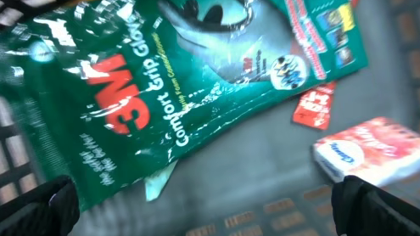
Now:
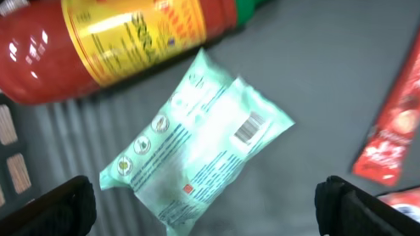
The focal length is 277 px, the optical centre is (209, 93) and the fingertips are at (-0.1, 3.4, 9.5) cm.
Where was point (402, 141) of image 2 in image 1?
[326, 90]
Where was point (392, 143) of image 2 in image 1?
[318, 92]
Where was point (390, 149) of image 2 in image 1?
[318, 97]
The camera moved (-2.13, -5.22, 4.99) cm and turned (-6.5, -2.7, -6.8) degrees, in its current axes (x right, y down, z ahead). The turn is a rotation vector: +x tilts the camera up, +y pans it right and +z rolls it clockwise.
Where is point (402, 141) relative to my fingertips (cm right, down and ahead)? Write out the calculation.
Match in image 1: (326, 90)
Lens distortion: small
Corrected for the turn = (326, 90) rotated by (6.5, 2.7, 6.8) degrees = (344, 73)
Shift in y = 73 - 141 = -68 px
Pixels from centre = 73 - 93 = -20 px
Depth = (focal length × move down - pixels from centre × move ahead) / shift = (277 × (-5.22) - (-20) × 4.99) / (-68) = (-1445.94 - (-99.8)) / (-68) = -1346.14 / (-68) = 19.8 cm
Right of the camera ≈ 14.0 cm
Down from the camera ≈ 3.5 cm
Offset = (right, down, depth) - fingertips = (14.0, 3.5, 19.8) - (-0.1, 3.4, 9.5) = (14.1, 0.1, 10.3) cm
Between the fingers? no
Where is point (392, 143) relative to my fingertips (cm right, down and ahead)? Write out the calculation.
Match in image 1: (318, 92)
Lens distortion: small
Corrected for the turn = (318, 92) rotated by (6.5, 2.7, 6.8) degrees = (335, 74)
Shift in y = 74 - 143 = -69 px
Pixels from centre = 74 - 93 = -19 px
Depth = (focal length × move down - pixels from centre × move ahead) / shift = (277 × (-5.22) - (-19) × 4.99) / (-69) = (-1445.94 - (-94.81)) / (-69) = -1351.13 / (-69) = 19.6 cm
Right of the camera ≈ 13.1 cm
Down from the camera ≈ 3.6 cm
Offset = (right, down, depth) - fingertips = (13.1, 3.6, 19.6) - (-0.1, 3.4, 9.5) = (13.2, 0.2, 10.1) cm
Between the fingers? no
